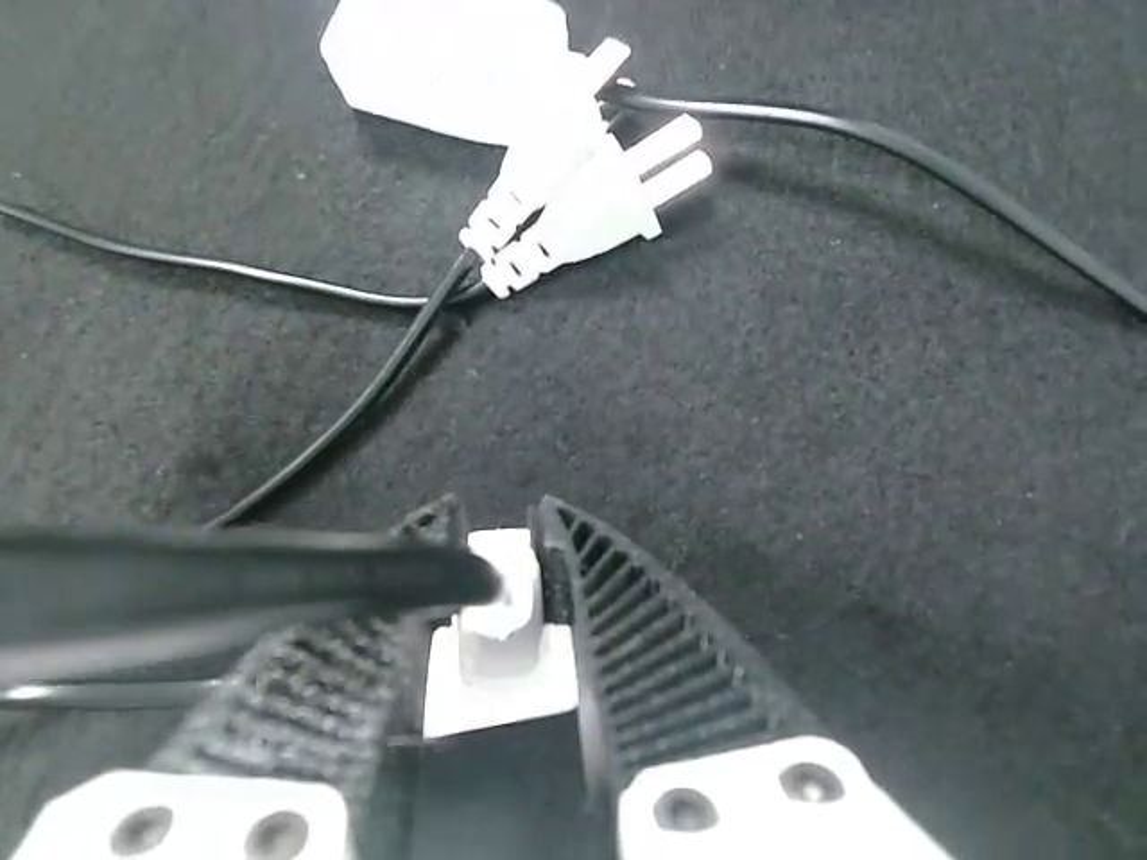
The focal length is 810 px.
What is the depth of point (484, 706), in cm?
12.7
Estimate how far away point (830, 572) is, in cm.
15.4
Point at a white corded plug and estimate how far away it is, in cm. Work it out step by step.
Position in the image: (603, 206)
Edges: (567, 180), (629, 239)
Apparent size = √((629 − 567)² + (239 − 180)²) = 86 px
Real size ≈ 1.8 cm
Depth = focal length × real size ÷ apparent size = 810 × 1.8 ÷ 86 = 17.0 cm
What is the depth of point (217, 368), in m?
0.182
